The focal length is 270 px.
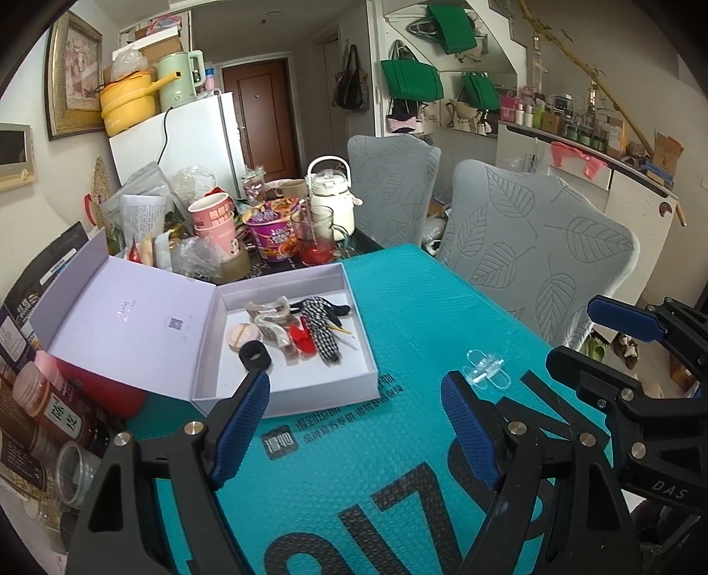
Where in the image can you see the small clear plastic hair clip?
(485, 369)

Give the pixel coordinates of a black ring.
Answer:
(255, 355)

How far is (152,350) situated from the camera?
0.270m

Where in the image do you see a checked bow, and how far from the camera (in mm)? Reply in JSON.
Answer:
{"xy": [322, 329], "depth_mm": 358}

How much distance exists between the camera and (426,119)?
5.529ft

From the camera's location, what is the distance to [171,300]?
0.342 meters

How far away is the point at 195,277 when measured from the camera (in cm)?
46.3

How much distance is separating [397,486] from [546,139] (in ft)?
5.463

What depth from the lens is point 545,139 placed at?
101.2 centimetres

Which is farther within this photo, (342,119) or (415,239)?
(342,119)

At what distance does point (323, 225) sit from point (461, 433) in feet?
1.499

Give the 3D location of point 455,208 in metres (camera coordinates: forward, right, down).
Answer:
(0.566, 0.234, -0.209)

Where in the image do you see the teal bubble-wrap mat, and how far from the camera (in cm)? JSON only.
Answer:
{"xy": [398, 309], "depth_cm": 43.3}

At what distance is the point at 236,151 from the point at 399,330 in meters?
0.928

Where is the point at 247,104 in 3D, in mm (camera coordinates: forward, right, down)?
(2762, -1414, -2633)

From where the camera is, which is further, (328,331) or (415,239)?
(415,239)

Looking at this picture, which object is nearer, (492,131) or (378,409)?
(378,409)

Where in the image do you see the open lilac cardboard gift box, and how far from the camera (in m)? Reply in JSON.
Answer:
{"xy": [288, 389], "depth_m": 0.272}

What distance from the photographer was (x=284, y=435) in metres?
0.285

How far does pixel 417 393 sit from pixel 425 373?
0.031 meters

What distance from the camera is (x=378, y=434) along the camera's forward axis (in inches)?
11.05

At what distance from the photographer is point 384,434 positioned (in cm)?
28.0
